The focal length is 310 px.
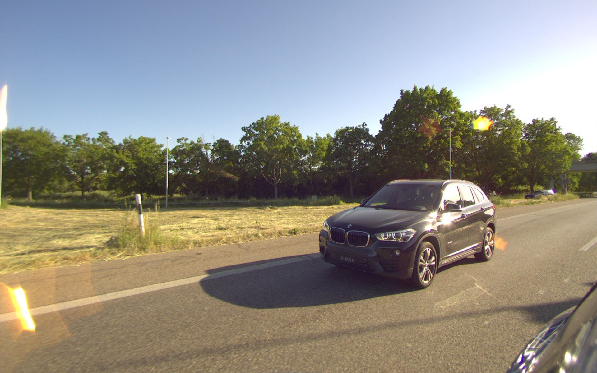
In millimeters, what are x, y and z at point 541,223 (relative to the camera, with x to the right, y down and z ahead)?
(9701, 1518, 12113)

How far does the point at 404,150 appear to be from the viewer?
4373cm

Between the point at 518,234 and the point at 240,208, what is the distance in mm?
26213

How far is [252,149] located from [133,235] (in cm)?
4409

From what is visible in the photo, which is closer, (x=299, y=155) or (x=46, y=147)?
(x=299, y=155)

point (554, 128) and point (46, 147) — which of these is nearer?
point (554, 128)

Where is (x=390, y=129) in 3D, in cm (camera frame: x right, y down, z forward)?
(1423, -758, 4573)

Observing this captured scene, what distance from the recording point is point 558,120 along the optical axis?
5349 cm

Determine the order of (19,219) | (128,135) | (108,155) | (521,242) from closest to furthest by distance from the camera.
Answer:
(521,242), (19,219), (108,155), (128,135)

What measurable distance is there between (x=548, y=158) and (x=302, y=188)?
41.0 meters

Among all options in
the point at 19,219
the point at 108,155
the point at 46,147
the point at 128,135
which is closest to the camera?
the point at 19,219

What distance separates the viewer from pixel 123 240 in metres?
6.78

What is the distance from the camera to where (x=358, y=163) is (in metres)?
44.3

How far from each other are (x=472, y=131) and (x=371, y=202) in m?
46.3

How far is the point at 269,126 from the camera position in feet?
151

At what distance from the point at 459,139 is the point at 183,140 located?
3922 cm

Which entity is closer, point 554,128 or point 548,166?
point 554,128

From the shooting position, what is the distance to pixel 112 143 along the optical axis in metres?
56.5

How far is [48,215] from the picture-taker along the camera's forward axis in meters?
24.9

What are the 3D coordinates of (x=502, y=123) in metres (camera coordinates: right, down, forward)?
(32.08, -8.84, 47.55)

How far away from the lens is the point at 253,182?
60784mm

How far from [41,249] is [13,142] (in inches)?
2565

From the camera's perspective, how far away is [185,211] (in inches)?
1191
